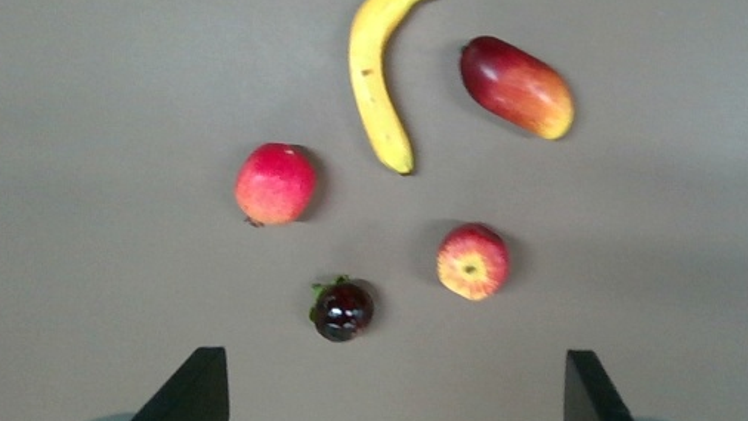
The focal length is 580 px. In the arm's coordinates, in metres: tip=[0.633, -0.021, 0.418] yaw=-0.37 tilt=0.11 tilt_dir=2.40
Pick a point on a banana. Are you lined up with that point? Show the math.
Banana: pixel (379, 74)
Going straight down, the gripper lands at: (466, 203)
Error right in the image ~ -0.080 m
Error up in the image ~ 0.130 m
Image right, in the arm's axes = (cos(yaw), sin(yaw)) = (cos(-0.37), sin(-0.37)) = (0.932, -0.362)
Image up, in the arm's axes = (-sin(yaw), cos(yaw)) = (0.362, 0.932)
Move = error right * image right + error up * image up = -0.080 * (0.932, -0.362) + 0.130 * (0.362, 0.932) = (-0.028, 0.150) m
Goal = tip + move = (0.633, -0.021) + (-0.028, 0.150) = (0.605, 0.129) m
Distance to move = sqrt((-0.028)**2 + 0.150**2) = 0.153 m
Lined up (within 0.02 m)? 0.153 >= 0.02, so no
